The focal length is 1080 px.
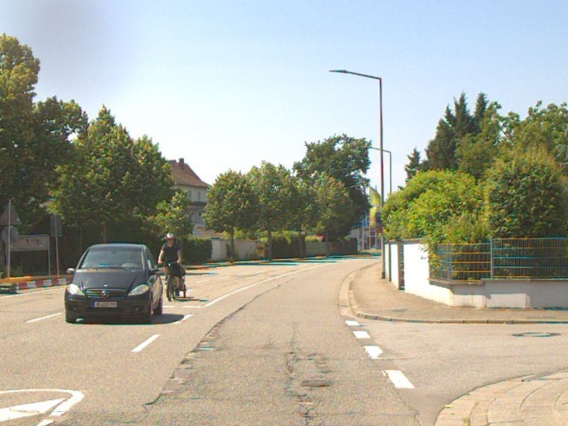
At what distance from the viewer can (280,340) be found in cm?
1757

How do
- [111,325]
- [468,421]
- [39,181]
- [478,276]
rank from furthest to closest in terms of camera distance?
[39,181], [478,276], [111,325], [468,421]

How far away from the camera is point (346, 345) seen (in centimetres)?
1655

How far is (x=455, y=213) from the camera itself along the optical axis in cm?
2737

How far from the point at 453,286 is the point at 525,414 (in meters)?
15.6

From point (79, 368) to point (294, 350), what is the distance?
3.46 metres

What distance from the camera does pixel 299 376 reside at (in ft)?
42.3

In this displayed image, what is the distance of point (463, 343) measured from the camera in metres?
16.4

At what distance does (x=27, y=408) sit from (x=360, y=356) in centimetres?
595

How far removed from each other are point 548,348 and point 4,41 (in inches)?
1662

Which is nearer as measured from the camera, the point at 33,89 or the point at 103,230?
the point at 33,89

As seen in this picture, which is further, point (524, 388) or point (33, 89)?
point (33, 89)

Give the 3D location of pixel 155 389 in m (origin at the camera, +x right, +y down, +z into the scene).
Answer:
(-1.41, 1.84, 11.70)

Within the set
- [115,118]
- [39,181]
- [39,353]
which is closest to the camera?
[39,353]

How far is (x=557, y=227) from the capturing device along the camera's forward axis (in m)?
24.2

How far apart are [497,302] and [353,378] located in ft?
40.1

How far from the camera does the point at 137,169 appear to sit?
203ft

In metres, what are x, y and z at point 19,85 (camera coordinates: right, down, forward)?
(-11.92, -5.46, 48.42)

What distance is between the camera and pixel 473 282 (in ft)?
80.9

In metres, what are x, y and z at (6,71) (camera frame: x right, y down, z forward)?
(-13.56, -6.56, 52.44)

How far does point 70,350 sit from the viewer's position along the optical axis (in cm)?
1611

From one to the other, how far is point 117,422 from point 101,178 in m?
52.5

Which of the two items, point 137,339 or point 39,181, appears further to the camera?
point 39,181
